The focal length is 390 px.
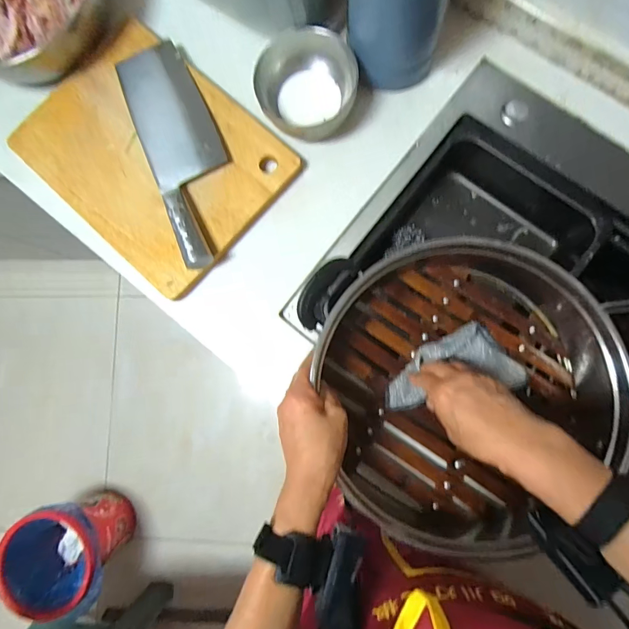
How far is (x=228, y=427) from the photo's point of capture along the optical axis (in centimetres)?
129.1

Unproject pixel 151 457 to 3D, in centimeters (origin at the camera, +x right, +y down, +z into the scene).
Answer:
(-54.1, 47.5, 130.8)

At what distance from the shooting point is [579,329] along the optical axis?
1.515 feet

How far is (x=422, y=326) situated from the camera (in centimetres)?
49.0

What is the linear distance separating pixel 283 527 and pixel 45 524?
1112 millimetres

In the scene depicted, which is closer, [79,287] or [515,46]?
[515,46]

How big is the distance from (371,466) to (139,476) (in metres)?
1.108

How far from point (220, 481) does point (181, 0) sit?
1.219 meters

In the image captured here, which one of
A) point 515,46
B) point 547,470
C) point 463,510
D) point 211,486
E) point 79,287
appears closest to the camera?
point 547,470

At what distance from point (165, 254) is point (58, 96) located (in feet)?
0.918

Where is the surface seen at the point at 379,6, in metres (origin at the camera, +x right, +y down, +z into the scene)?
(0.072, -0.341, 0.428)

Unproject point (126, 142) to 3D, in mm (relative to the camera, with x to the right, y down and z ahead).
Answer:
(-256, -235, 534)

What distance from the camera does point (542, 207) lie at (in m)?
0.586

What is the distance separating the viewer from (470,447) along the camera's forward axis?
34.7cm

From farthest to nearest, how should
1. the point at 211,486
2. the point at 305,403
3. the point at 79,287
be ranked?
the point at 79,287
the point at 211,486
the point at 305,403

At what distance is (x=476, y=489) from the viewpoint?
0.457m

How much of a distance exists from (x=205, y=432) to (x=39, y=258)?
0.853m

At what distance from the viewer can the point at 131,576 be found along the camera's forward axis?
128.8 cm

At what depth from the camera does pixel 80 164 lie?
533mm

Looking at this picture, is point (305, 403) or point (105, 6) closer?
point (305, 403)

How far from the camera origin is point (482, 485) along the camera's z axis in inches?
18.03

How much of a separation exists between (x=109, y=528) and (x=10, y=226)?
3.267ft
